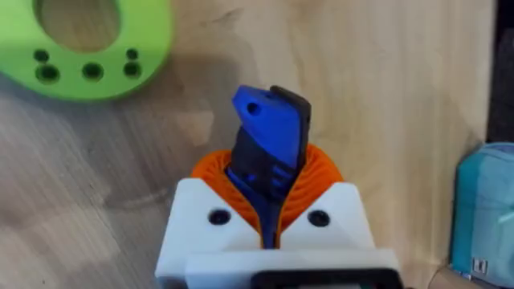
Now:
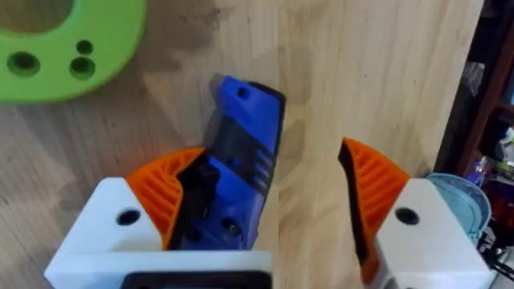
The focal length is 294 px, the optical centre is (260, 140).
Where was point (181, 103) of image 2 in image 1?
[213, 95]
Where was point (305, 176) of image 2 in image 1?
[339, 155]
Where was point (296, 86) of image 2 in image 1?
[313, 69]
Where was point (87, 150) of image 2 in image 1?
[144, 140]
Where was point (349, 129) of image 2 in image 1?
[376, 105]
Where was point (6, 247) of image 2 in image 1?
[94, 224]
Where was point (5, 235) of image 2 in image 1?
[92, 213]
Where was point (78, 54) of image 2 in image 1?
[128, 60]
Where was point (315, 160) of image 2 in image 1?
[346, 139]
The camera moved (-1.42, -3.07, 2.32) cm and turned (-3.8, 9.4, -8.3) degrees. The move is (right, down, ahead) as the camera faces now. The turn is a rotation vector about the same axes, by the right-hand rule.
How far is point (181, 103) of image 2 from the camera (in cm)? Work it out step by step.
Match in image 1: (213, 95)
Lens distortion: small
Without the rotation = (213, 95) rotated by (3.8, -9.4, 8.3) degrees = (170, 62)
Parallax in y = 62 − 103 = -41 px
Pixels from centre = 62 − 140 = -78 px
Depth = (focal length × move down − pixels from centre × move ahead) ÷ parallax = (294 × (-3.07) − (-78) × 2.32) ÷ (-41) = (-902.58 − (-180.96)) ÷ (-41) = -721.62 ÷ (-41) = 17.6 cm
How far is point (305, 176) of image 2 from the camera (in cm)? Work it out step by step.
Match in image 1: (339, 155)
Lens distortion: small
Without the rotation = (339, 155) rotated by (3.8, -9.4, 8.3) degrees = (288, 143)
Parallax in y = 143 − 176 = -33 px
Pixels from centre = 143 − 140 = 3 px
Depth = (focal length × move down − pixels from centre × move ahead) ÷ parallax = (294 × (-3.07) − 3 × 2.32) ÷ (-33) = (-902.58 − 6.96) ÷ (-33) = -909.54 ÷ (-33) = 27.6 cm
